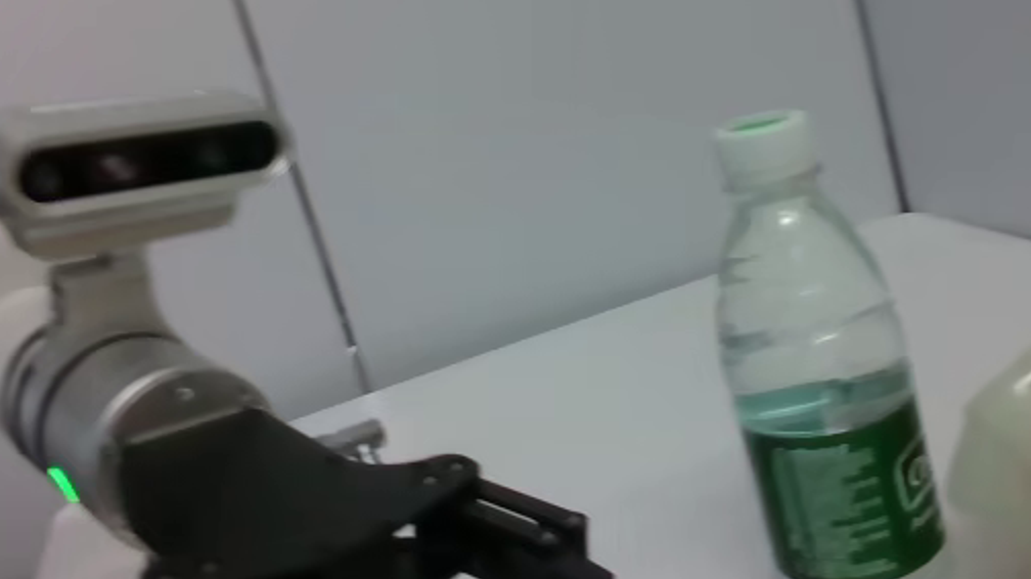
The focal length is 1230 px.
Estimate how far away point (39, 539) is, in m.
0.756
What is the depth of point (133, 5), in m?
0.726
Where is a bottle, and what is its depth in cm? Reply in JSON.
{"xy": [825, 395], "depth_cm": 38.0}
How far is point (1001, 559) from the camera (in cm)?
44.6
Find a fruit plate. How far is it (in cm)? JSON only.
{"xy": [1029, 477], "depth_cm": 42.3}
